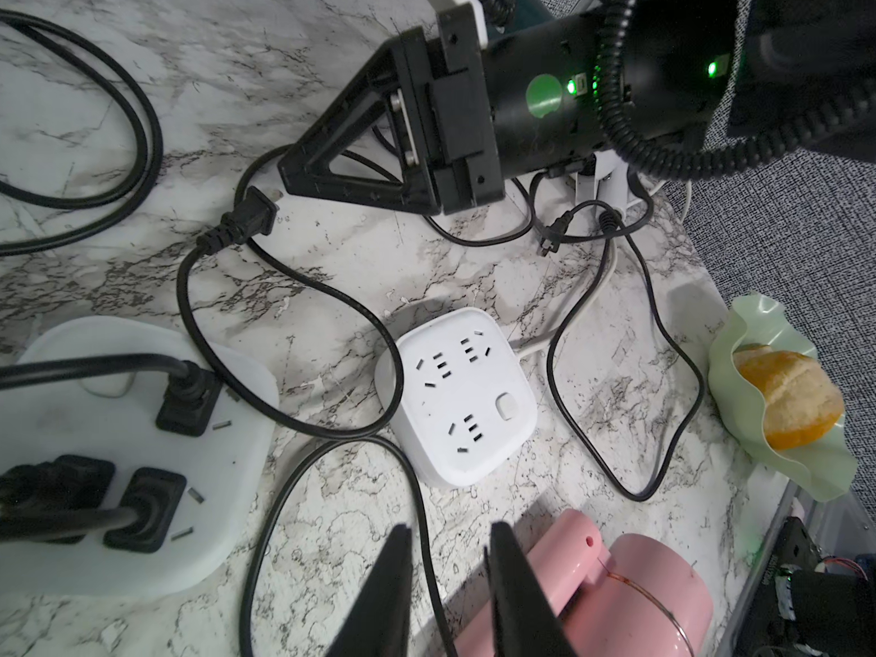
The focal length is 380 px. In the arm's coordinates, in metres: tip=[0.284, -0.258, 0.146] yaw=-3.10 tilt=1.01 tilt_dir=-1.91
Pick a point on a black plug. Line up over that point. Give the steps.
Black plug: pixel (251, 217)
Going straight down, the gripper lands at: (445, 539)
Offset right in the image: about -0.063 m
Offset up in the image: about 0.149 m
Image right, in the arm's axes = (cos(yaw), sin(yaw)) = (cos(-3.10), sin(-3.10)) = (-0.999, -0.042)
Image up, in the arm's axes = (-sin(yaw), cos(yaw)) = (0.042, -0.999)
Move = offset right * image right + offset up * image up = -0.063 * (-0.999, -0.042) + 0.149 * (0.042, -0.999) = (0.069, -0.146) m
New position = tip + move = (0.284, -0.258) + (0.069, -0.146) = (0.353, -0.404) m
Distance to move = sqrt(0.069^2 + (-0.146)^2) = 0.161 m
Lined up already (within 0.02 m)? 0.161 >= 0.02, so no
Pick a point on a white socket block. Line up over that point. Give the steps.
White socket block: pixel (464, 419)
Going straight down, the gripper lands at: (445, 539)
Offset right in the image: about 0.074 m
Offset up in the image: about 0.055 m
Image right, in the arm's axes = (cos(yaw), sin(yaw)) = (cos(-3.10), sin(-3.10)) = (-0.999, -0.042)
Image up, in the arm's axes = (-sin(yaw), cos(yaw)) = (0.042, -0.999)
Move = offset right * image right + offset up * image up = 0.074 * (-0.999, -0.042) + 0.055 * (0.042, -0.999) = (-0.072, -0.058) m
New position = tip + move = (0.284, -0.258) + (-0.072, -0.058) = (0.212, -0.316) m
Distance to move = sqrt((-0.072)^2 + (-0.058)^2) = 0.092 m
Lined up already (within 0.02 m)? 0.092 >= 0.02, so no
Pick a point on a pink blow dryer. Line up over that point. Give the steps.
Pink blow dryer: pixel (641, 611)
Going straight down, the gripper lands at: (445, 539)
Offset right in the image: about 0.177 m
Offset up in the image: about -0.042 m
Image right, in the arm's axes = (cos(yaw), sin(yaw)) = (cos(-3.10), sin(-3.10)) = (-0.999, -0.042)
Image up, in the arm's axes = (-sin(yaw), cos(yaw)) = (0.042, -0.999)
Move = offset right * image right + offset up * image up = 0.177 * (-0.999, -0.042) + (-0.042) * (0.042, -0.999) = (-0.179, 0.035) m
New position = tip + move = (0.284, -0.258) + (-0.179, 0.035) = (0.105, -0.223) m
Distance to move = sqrt((-0.179)^2 + 0.035^2) = 0.182 m
Lined up already (within 0.02 m)? 0.182 >= 0.02, so no
